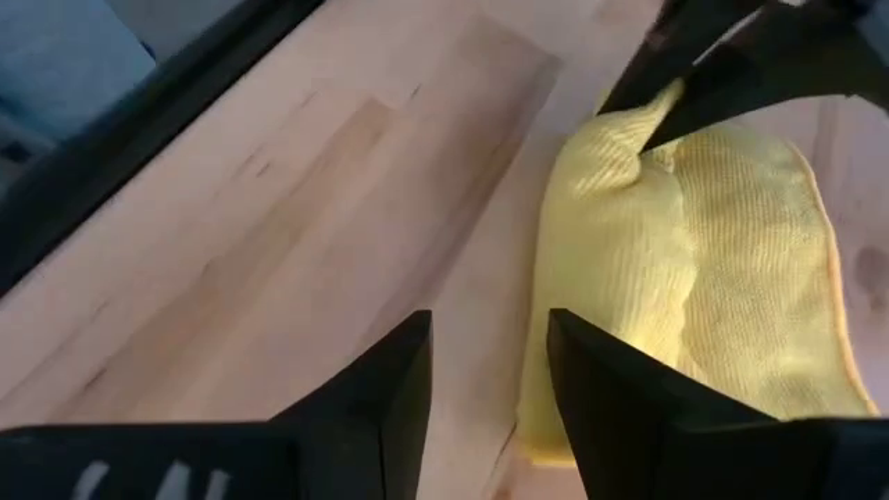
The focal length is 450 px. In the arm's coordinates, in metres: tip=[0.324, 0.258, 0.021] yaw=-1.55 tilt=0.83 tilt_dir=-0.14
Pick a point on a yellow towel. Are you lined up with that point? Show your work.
Yellow towel: pixel (745, 284)
Where the gripper would land if lowered vertically: (467, 353)
Offset right in the image ≈ 0.100 m
Offset up in the image ≈ 0.028 m
Image right, in the arm's axes = (cos(yaw), sin(yaw)) = (cos(-1.55), sin(-1.55)) = (0.021, -1.000)
Image up, in the arm's axes = (-sin(yaw), cos(yaw)) = (1.000, 0.021)
Move = offset right × image right + offset up × image up = 0.100 × (0.021, -1.000) + 0.028 × (1.000, 0.021) = (0.030, -0.099) m
New position = tip + move = (0.324, 0.258) + (0.030, -0.099) = (0.354, 0.159) m
Length of the move = √(0.030² + (-0.099)²) = 0.103 m
Lined up (within 0.02 m)? 0.103 ≥ 0.02, so no
